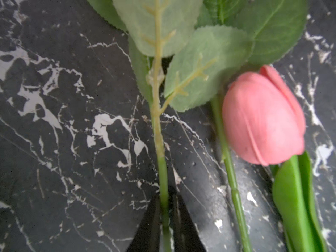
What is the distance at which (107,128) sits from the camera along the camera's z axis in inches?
3.83

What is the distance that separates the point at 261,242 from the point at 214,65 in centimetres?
11.3

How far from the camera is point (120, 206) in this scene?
0.099 metres

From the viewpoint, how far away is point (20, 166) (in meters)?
0.100

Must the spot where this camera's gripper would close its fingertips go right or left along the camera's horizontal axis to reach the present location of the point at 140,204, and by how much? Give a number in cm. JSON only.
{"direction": "left", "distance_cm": 1.9}

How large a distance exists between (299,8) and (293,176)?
3.20 inches

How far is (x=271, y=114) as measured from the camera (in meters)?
0.062

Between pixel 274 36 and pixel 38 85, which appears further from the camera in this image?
pixel 38 85

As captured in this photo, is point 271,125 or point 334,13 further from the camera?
point 334,13

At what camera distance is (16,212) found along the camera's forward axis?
0.101 meters

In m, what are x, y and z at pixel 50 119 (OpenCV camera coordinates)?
(-0.082, -0.004, 0.098)

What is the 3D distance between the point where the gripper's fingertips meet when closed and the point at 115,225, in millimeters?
40

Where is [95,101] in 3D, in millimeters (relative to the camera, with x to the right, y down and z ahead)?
(-50, -16, 97)

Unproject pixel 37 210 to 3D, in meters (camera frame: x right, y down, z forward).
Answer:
(-0.092, 0.056, 0.100)

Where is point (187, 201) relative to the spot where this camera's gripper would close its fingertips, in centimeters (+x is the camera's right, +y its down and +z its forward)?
(1.3, 0.0, 0.1)

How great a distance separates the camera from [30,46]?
97 millimetres

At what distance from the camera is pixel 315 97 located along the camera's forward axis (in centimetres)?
9.3

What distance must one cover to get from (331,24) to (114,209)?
0.186 meters

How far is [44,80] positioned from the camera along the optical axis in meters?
0.097

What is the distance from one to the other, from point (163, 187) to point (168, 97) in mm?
55

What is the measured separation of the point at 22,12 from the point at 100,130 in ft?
0.310

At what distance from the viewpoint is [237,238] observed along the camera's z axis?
3.82 inches

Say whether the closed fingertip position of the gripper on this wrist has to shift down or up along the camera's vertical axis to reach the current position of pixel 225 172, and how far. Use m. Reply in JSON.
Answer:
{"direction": "up", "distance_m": 0.019}

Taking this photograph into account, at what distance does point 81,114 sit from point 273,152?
0.379 feet

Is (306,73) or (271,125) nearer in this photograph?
(271,125)
